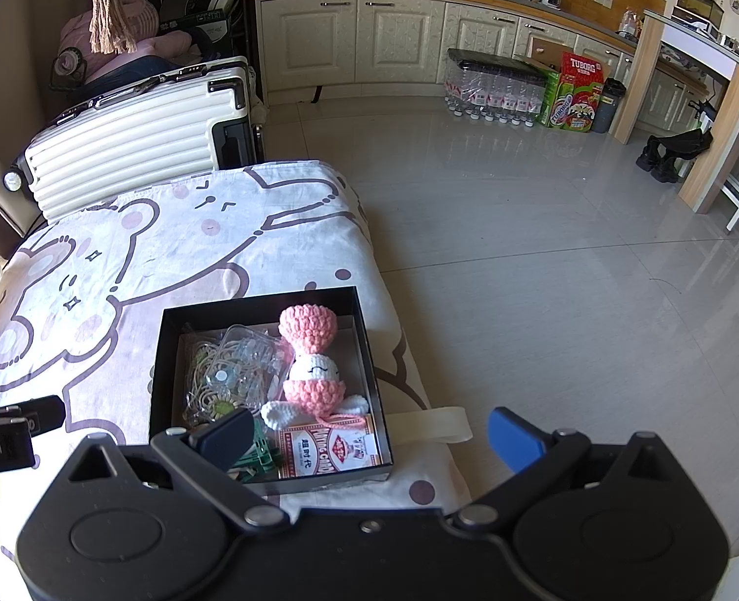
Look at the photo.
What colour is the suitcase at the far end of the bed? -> The suitcase is white with black trim.
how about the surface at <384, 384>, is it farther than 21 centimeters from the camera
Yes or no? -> Yes.
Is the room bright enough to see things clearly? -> Yes, it looks well lit.
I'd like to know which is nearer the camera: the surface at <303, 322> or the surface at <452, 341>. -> The surface at <303, 322>.
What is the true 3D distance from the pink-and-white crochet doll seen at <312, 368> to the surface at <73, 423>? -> About 28.5 centimeters.
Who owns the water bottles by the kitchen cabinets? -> Can't tell from the photo.
